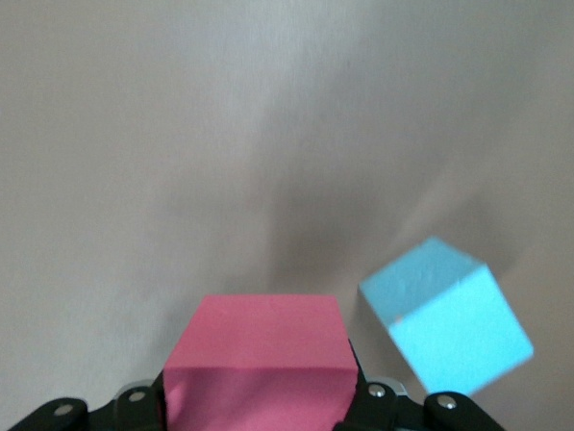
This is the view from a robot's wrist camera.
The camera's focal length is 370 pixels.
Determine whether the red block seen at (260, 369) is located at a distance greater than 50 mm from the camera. yes
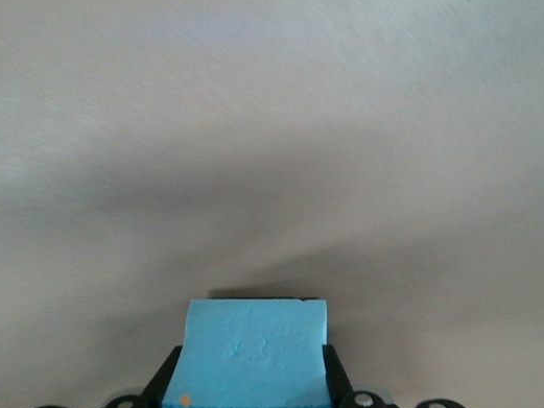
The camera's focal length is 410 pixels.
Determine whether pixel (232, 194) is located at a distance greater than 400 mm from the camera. no
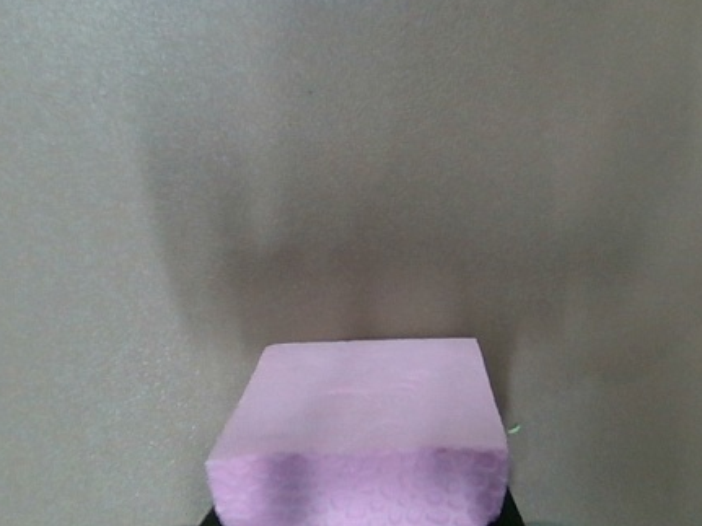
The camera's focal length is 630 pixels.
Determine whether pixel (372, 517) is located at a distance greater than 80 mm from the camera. yes
